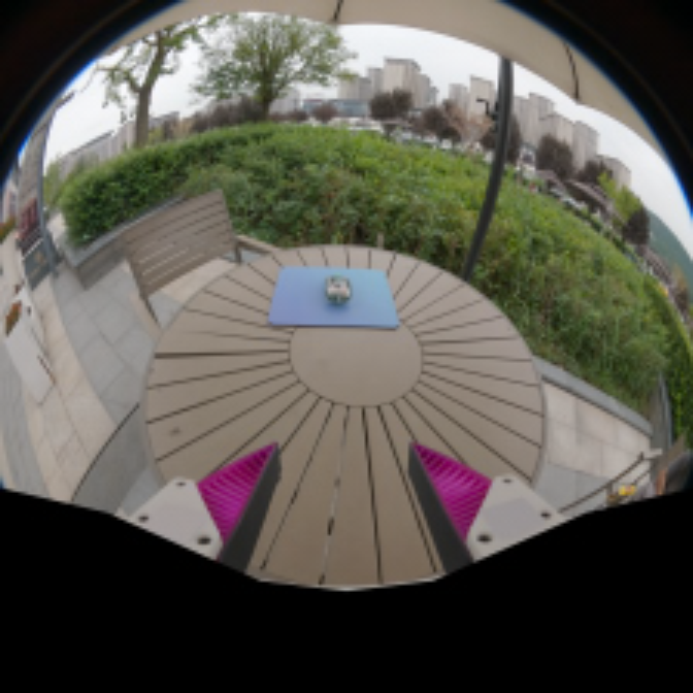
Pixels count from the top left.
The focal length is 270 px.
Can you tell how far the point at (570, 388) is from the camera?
Roughly 142.6cm from the viewpoint.
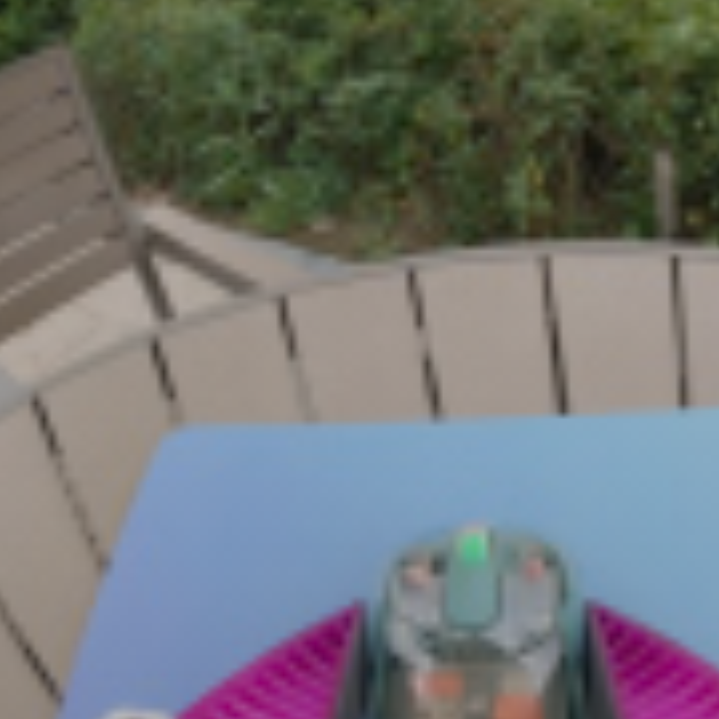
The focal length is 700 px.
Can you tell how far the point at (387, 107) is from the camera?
Roughly 185.9cm from the viewpoint.
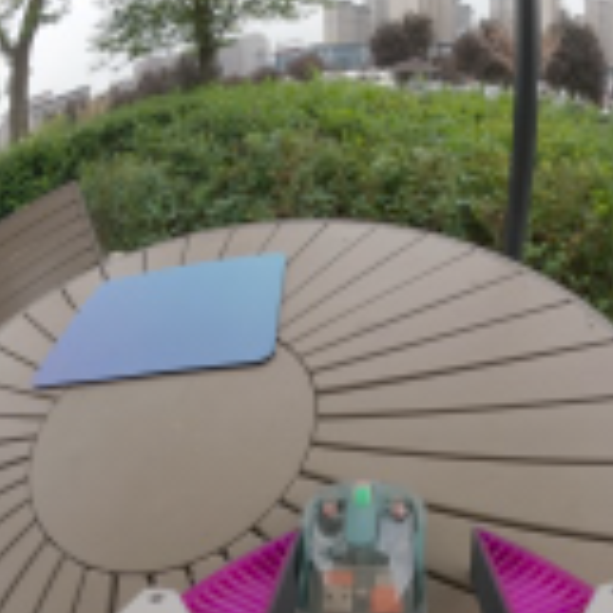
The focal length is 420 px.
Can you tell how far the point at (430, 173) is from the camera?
Roughly 155.3cm from the viewpoint.
